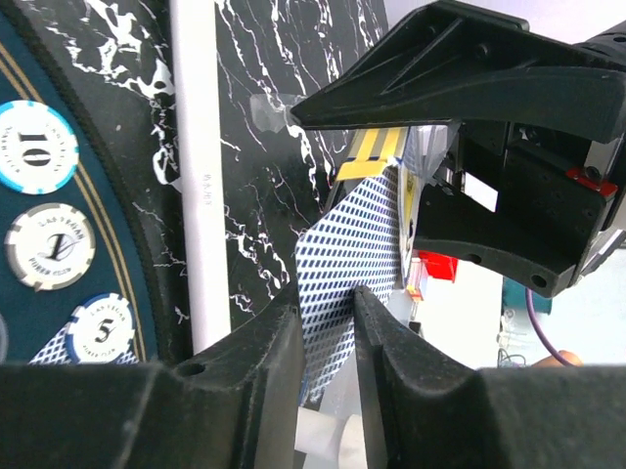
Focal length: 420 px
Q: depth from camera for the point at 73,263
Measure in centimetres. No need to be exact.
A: about 21 centimetres
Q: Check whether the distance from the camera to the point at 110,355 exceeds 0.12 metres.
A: yes
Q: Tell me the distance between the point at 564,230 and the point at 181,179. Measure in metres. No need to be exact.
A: about 0.22 metres
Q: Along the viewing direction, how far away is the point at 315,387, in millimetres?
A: about 139 millimetres
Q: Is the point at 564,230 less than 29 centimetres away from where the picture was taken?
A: yes
